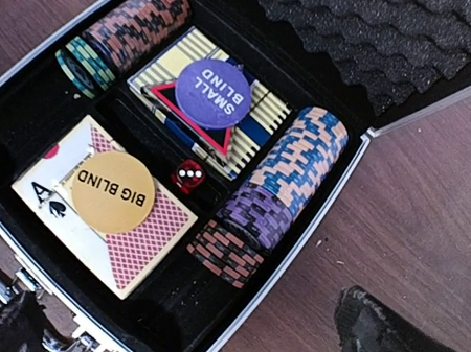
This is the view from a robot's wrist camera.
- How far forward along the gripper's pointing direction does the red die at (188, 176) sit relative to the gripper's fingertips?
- Roughly 12.0 centimeters.
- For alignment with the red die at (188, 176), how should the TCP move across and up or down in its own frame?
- 0.1 centimeters left and 2.6 centimeters down.
